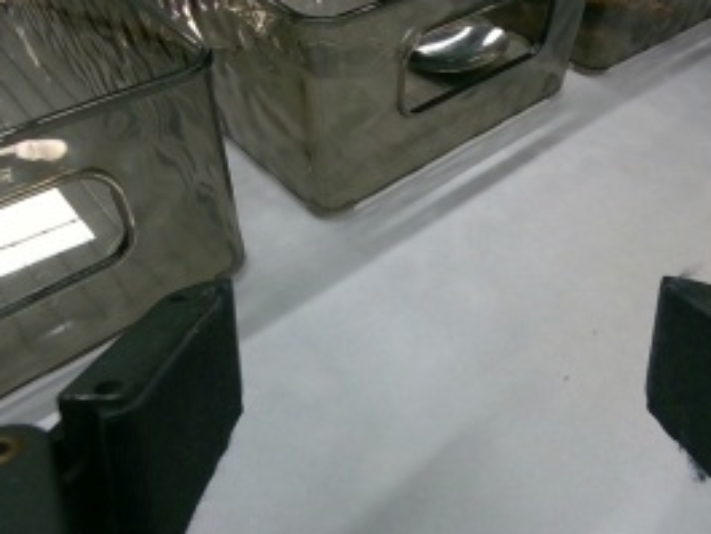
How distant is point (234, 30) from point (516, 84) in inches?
4.69

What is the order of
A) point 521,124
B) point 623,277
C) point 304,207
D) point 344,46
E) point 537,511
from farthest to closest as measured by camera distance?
point 521,124 > point 304,207 > point 623,277 > point 344,46 > point 537,511

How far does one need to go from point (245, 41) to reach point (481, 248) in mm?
107

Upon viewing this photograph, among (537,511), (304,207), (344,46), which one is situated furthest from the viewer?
(304,207)

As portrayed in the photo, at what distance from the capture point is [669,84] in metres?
0.286

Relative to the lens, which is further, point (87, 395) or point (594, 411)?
point (594, 411)

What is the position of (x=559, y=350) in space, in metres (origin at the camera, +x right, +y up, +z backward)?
(0.064, -0.026, -0.179)

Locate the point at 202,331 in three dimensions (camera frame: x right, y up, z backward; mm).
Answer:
(-22, -9, -84)

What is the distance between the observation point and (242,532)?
0.145 metres

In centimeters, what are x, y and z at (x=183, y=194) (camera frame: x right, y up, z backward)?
(-4.8, 2.0, -16.7)

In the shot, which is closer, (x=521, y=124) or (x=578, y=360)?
(x=578, y=360)

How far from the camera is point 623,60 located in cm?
30.0

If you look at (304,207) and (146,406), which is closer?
(146,406)

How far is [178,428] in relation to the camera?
7.7 cm

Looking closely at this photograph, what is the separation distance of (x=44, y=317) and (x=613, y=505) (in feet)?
0.517

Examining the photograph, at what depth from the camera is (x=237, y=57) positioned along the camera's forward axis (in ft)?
0.673

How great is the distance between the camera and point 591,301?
19.2 centimetres

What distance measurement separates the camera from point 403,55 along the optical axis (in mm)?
189

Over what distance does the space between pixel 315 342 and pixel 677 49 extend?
0.270m

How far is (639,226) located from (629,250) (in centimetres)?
1.5

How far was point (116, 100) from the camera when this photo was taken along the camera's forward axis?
0.138 metres

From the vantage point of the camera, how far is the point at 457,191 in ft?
0.755

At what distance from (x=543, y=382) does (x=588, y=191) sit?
0.096 m
